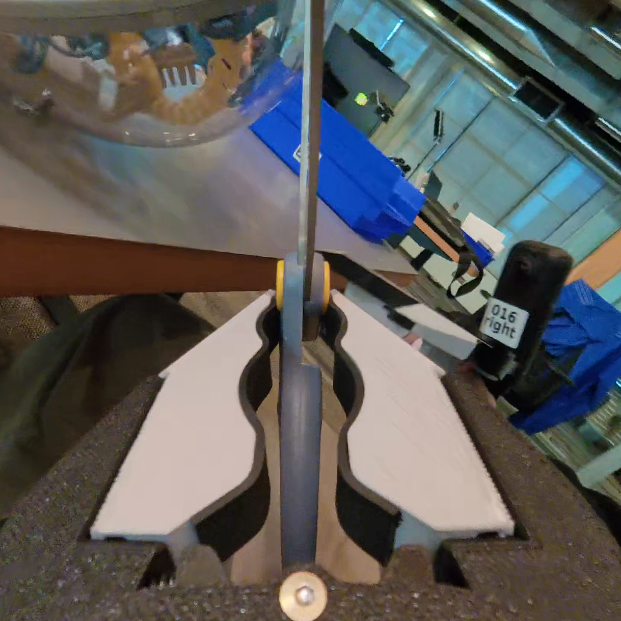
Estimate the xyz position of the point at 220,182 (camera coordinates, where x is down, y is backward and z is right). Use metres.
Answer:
(-0.102, -0.335, -0.072)

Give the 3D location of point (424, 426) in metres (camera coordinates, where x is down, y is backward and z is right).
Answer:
(0.023, -0.081, 0.023)

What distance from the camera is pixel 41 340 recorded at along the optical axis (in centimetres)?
40.6

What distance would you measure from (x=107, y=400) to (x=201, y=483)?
0.297 meters

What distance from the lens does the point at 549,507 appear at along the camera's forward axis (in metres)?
0.066

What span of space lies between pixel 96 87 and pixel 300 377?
14.0 cm

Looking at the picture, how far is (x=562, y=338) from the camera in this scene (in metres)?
2.127

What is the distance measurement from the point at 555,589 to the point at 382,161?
0.582 metres

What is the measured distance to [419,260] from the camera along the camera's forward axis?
2798mm

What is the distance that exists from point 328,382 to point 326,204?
0.909ft

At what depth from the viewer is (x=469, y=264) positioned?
1.794 m

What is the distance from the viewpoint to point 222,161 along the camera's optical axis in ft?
1.284

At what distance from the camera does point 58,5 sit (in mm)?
126

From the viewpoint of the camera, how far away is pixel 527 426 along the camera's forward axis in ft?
7.097

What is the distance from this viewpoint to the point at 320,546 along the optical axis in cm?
23.7

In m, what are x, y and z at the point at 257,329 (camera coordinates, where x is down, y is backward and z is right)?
(0.006, -0.111, -0.015)

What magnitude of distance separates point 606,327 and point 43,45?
2.471 meters
